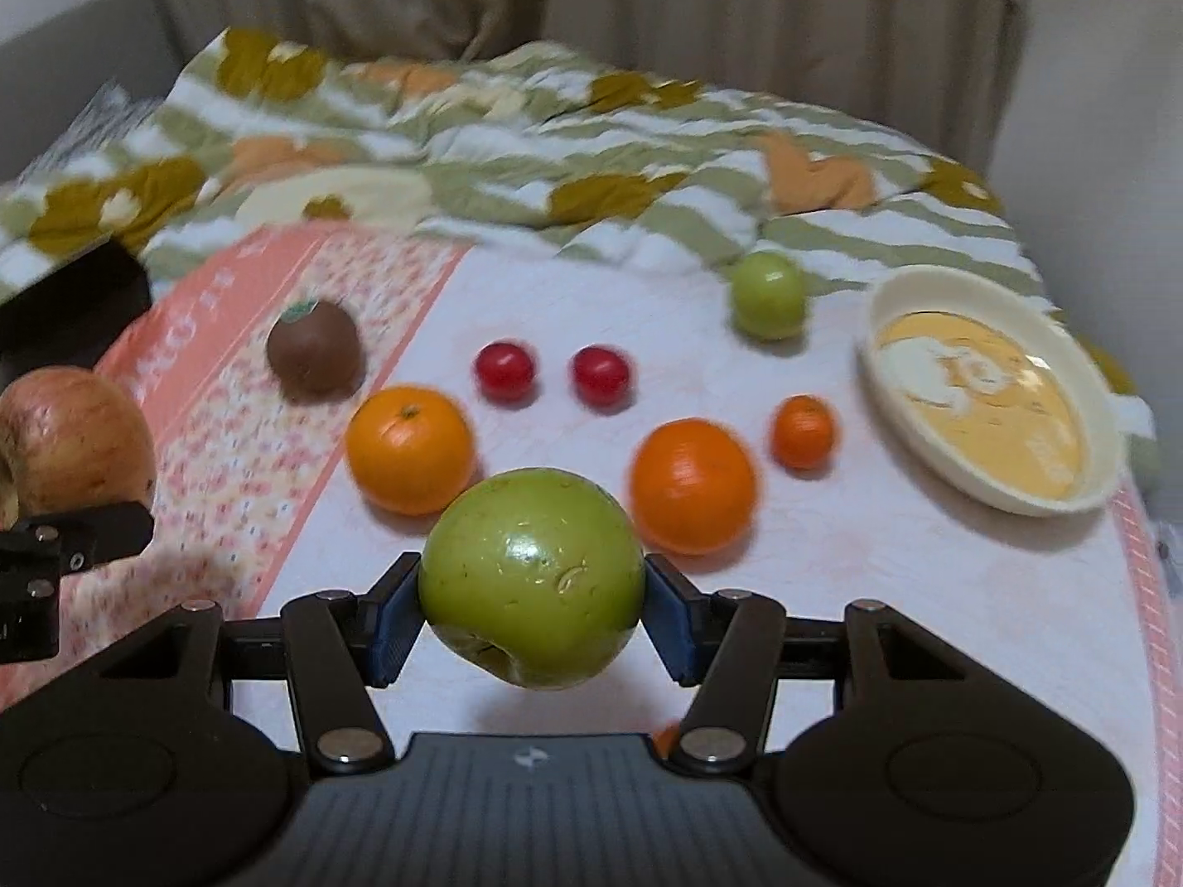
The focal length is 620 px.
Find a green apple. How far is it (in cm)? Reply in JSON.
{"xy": [531, 573], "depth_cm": 11.4}
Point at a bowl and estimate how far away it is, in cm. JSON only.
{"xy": [1024, 435], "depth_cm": 28.6}
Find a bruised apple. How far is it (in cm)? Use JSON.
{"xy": [66, 435], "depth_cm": 14.4}
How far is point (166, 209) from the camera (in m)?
0.86
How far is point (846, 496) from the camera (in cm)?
27.4
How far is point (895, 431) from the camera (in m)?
0.30
